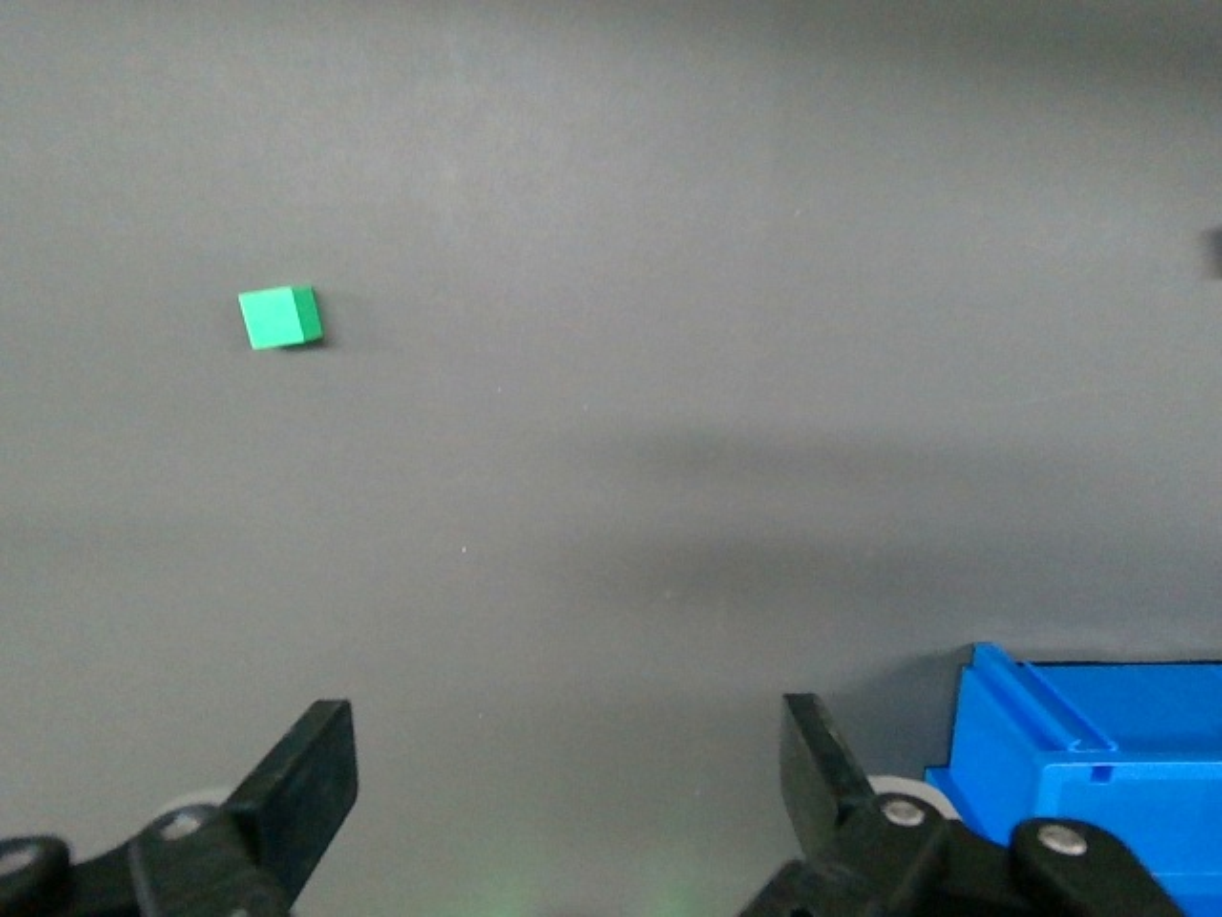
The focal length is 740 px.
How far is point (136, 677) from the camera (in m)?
0.589
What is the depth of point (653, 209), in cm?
50.0
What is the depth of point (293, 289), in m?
0.488
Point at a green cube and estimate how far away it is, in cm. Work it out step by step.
Position in the image: (281, 316)
Edges: (246, 322), (317, 311)
Size in the image = √((317 - 246)² + (322 - 311)²) = 72 px
Real size ≈ 4.6 cm
Distance = focal length · real size / size in the image = 740 · 4.6 / 72 = 47.3 cm
